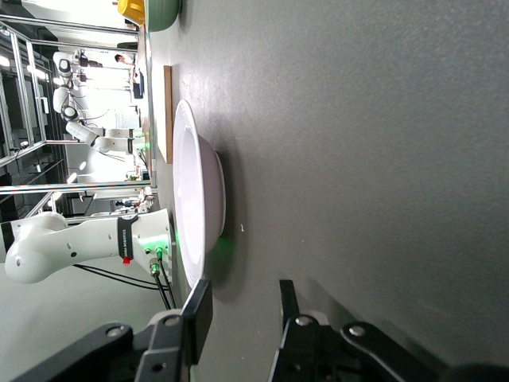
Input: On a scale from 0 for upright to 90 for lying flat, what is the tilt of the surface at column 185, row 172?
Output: 63 degrees
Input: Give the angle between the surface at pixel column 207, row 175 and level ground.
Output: 32 degrees
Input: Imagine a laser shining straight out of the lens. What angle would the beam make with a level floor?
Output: 21 degrees
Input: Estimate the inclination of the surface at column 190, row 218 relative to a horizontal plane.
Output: 23 degrees
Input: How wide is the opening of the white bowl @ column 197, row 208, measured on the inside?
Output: 198mm
